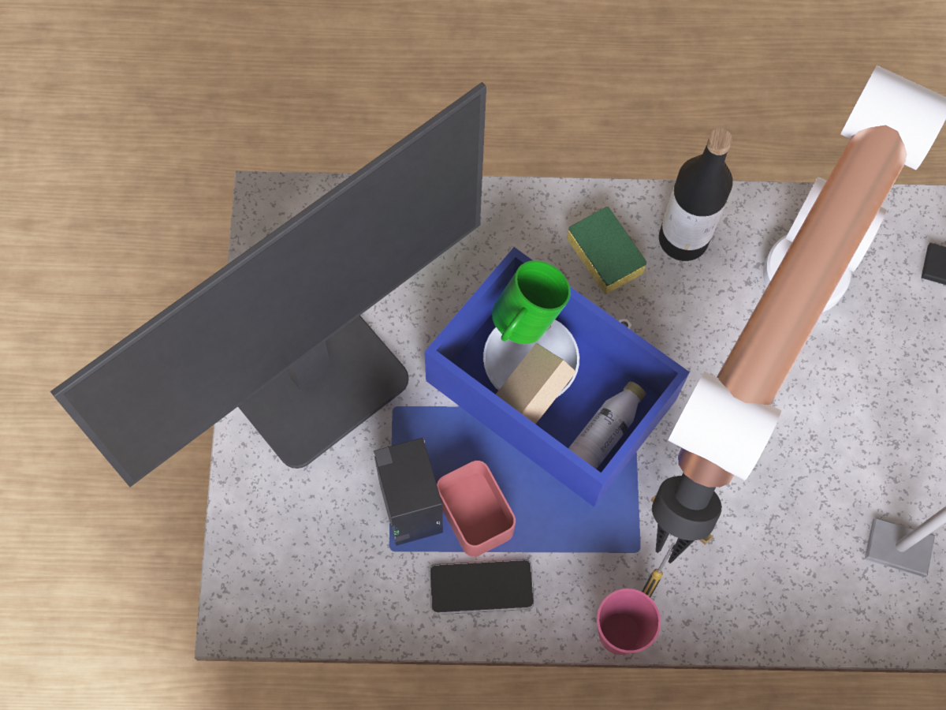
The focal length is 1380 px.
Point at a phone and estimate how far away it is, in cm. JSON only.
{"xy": [481, 586], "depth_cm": 187.3}
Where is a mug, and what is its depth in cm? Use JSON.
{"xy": [524, 314], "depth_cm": 182.2}
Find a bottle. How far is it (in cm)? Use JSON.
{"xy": [608, 425], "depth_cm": 191.0}
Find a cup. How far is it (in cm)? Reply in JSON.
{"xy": [627, 622], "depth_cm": 186.4}
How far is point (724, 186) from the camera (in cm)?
187.1
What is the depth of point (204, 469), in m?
2.608
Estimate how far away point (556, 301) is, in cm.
188.7
